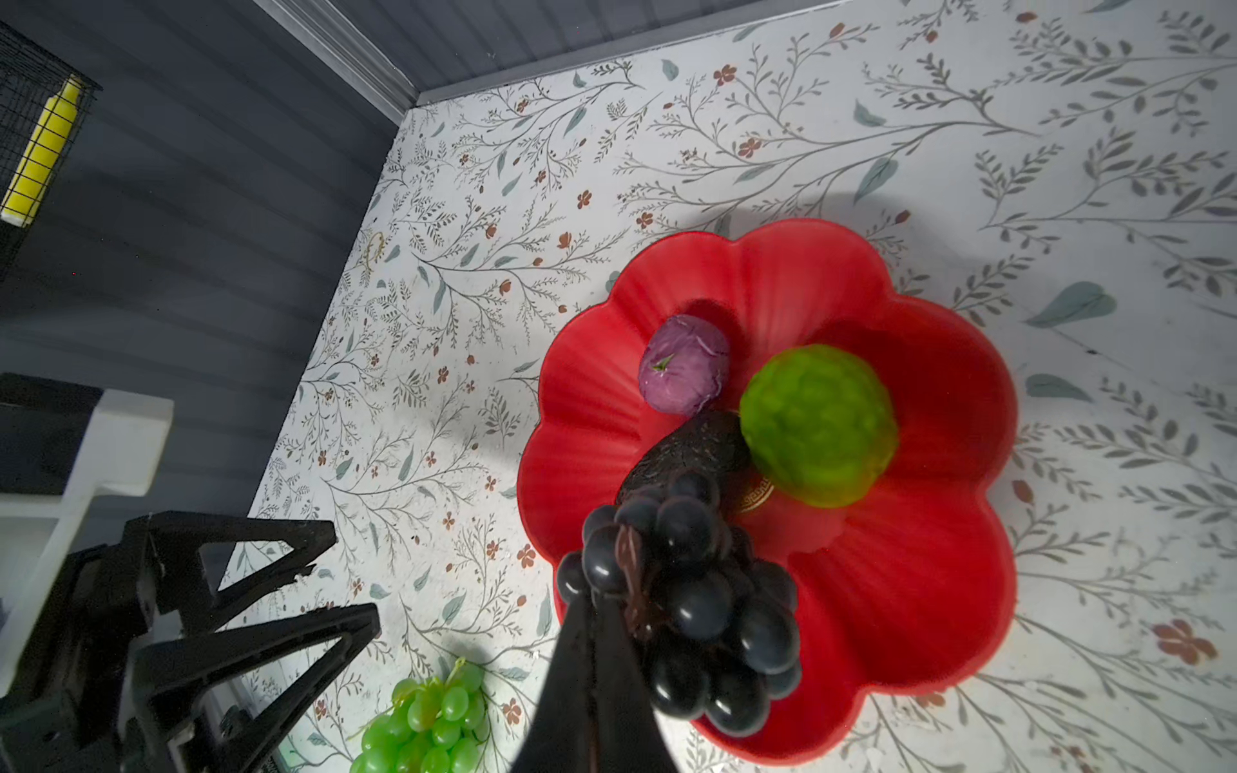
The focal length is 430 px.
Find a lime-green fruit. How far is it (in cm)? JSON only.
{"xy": [814, 406], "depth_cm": 18.9}
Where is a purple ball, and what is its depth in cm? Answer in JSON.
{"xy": [685, 363], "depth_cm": 24.5}
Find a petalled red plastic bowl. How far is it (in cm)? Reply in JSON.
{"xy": [899, 565], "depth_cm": 20.1}
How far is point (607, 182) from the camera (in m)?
0.388
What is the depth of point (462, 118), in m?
0.546
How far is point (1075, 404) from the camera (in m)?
0.199
